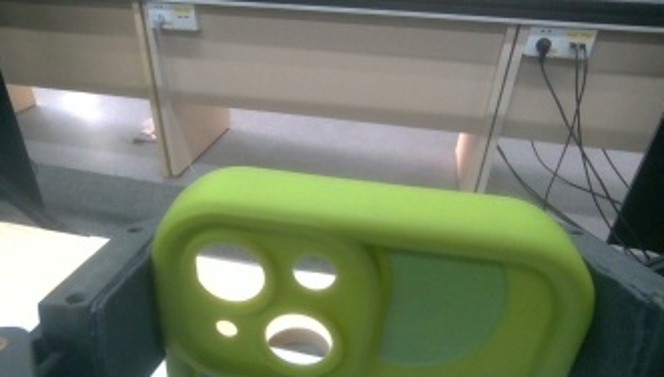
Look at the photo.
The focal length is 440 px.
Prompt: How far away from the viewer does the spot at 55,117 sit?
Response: It's about 2.27 metres away.

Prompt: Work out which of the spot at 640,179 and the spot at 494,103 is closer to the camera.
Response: Should be the spot at 640,179.

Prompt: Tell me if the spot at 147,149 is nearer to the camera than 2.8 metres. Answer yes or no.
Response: yes

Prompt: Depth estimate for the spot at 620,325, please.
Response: 0.07 metres from the camera.

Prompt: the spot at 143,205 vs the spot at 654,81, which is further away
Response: Probably the spot at 143,205.

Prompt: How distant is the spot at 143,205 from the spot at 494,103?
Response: That's roughly 1.29 metres.

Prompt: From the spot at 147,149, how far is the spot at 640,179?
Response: 1.85 metres

